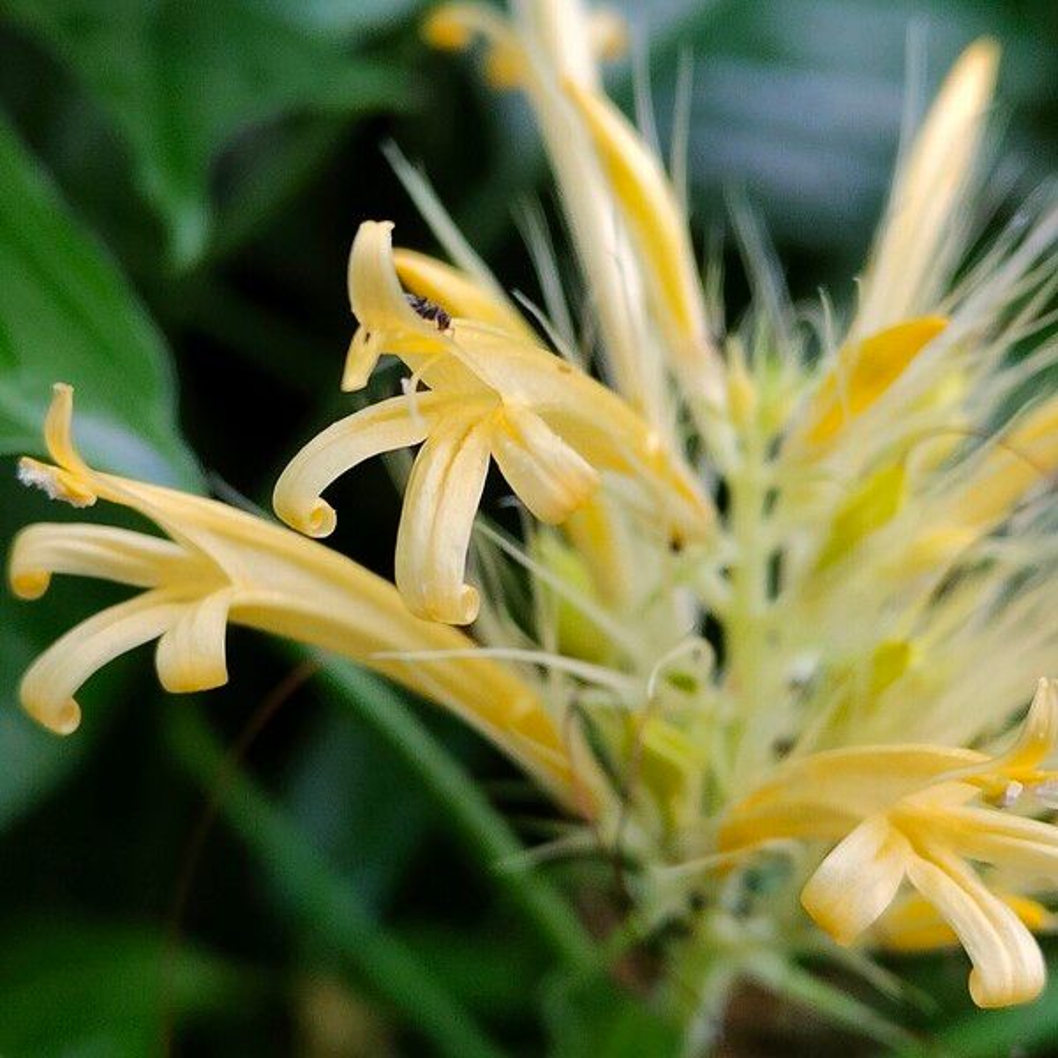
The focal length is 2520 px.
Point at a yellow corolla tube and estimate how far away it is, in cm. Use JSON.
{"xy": [253, 596], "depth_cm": 13.1}
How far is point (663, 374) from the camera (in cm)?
15.7
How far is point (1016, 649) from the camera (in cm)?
15.0
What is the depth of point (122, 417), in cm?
15.2
